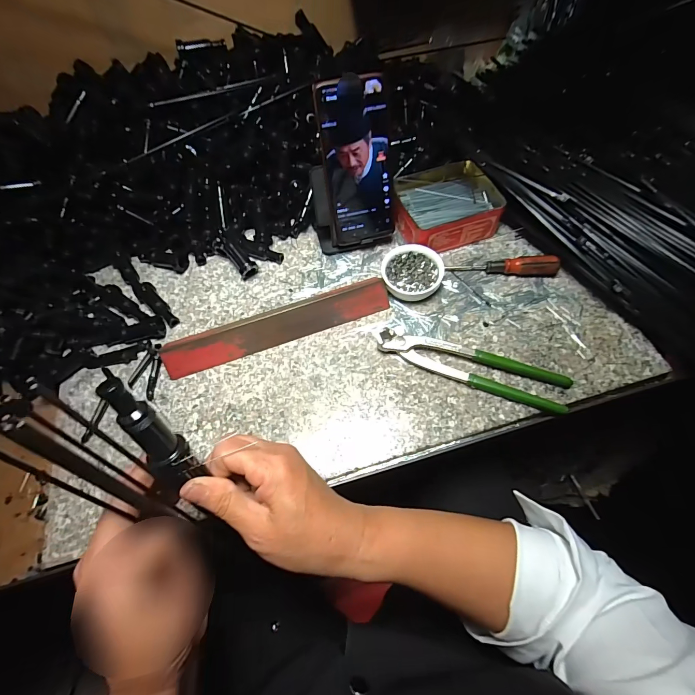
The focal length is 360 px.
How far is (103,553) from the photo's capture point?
201 mm

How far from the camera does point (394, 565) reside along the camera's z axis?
0.238 metres

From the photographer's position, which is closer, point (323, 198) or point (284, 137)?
point (323, 198)

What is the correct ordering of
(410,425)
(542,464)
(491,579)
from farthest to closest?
(542,464)
(410,425)
(491,579)

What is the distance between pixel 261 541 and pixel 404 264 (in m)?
0.336

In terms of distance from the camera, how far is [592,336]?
1.311 feet

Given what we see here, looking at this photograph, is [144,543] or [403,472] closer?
[144,543]

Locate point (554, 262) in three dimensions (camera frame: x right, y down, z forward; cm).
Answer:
(24.3, -9.9, 41.9)

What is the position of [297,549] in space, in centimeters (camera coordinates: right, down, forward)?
(-3.1, 12.6, 22.2)

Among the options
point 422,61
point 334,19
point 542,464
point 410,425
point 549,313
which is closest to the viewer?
point 410,425

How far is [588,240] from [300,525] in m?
0.412

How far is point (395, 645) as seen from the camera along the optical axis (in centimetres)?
27.2

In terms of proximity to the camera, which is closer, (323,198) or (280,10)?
(323,198)

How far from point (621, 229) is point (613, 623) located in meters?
0.359

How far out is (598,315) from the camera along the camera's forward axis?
1.346 feet

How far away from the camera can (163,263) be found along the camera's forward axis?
1.568 feet

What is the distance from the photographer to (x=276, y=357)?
1.324 ft

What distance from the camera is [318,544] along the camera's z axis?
0.224 meters

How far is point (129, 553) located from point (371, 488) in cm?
39.0

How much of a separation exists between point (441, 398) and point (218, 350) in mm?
249

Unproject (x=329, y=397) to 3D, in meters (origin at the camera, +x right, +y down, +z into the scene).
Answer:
(-0.019, 0.053, 0.377)

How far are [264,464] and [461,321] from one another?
28.3 centimetres

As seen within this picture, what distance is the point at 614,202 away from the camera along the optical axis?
15.27 inches
